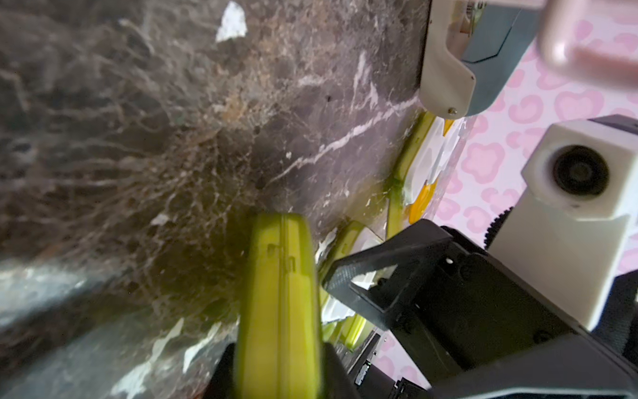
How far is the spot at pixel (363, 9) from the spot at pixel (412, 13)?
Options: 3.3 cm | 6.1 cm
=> 6.1 cm
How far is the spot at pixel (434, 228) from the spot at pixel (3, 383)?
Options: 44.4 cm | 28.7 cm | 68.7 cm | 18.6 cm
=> 18.6 cm
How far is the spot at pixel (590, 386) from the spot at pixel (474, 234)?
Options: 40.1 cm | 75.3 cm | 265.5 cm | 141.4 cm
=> 75.3 cm
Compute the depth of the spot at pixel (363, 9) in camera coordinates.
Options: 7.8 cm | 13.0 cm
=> 13.0 cm
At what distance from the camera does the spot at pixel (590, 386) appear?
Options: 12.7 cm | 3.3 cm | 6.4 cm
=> 12.7 cm
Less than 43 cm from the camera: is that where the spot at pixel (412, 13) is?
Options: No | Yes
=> Yes
